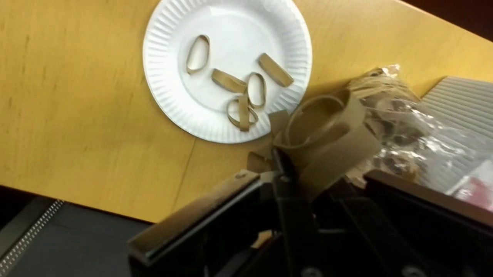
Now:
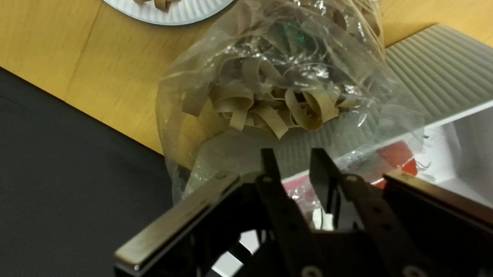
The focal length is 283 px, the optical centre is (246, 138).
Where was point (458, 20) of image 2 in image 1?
[459, 70]
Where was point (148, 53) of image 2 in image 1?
[234, 164]
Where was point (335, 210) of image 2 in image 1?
on the gripper
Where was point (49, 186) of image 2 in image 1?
out of view
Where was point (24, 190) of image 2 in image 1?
out of view
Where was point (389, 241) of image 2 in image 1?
on the gripper
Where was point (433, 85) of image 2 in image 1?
[476, 123]
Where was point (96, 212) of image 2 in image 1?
out of view
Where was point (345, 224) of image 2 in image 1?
on the gripper
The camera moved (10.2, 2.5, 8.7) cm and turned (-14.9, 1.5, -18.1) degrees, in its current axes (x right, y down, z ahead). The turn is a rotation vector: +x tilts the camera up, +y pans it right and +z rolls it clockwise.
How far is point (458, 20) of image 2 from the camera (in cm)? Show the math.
Same point in image 1: (459, 70)
Lens distortion: small
Without the rotation = (459, 70) rotated by (14.9, -1.5, 18.1) degrees = (484, 64)
Disparity in y = 64 − 20 = 44 px
Pixels from centre = 64 − 138 = -74 px
Depth = (focal length × move down − pixels from centre × move ahead) / disparity = (283 × 2.5 − (-74) × 8.7) / 44 = (707.5 − (-643.8)) / 44 = 1351.3 / 44 = 30.7 cm
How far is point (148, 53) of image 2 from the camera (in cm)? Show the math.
Same point in image 1: (234, 164)
Lens distortion: small
Without the rotation = (234, 164) rotated by (14.9, -1.5, 18.1) degrees = (231, 85)
Disparity in x = 231 − 148 = 83 px
Pixels from centre = 231 − 246 = -15 px
Depth = (focal length × move right − pixels from centre × move ahead) / disparity = (283 × 10.2 − (-15) × 8.7) / 83 = (2886.6 − (-130.5)) / 83 = 3017.1 / 83 = 36.4 cm
